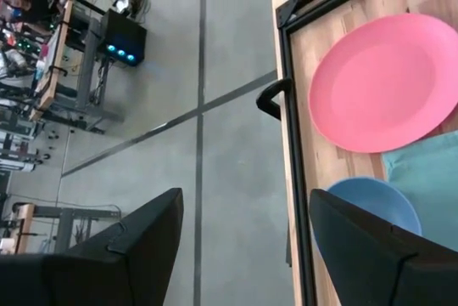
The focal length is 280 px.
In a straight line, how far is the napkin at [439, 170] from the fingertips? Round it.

around 42 cm

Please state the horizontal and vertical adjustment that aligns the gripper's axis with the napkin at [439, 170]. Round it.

30 cm to the right, 10 cm down

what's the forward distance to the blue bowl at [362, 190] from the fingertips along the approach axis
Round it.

around 29 cm

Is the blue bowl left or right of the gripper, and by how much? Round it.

20 cm to the right

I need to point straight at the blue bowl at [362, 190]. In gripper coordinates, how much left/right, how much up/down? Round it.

20 cm to the right, 14 cm down

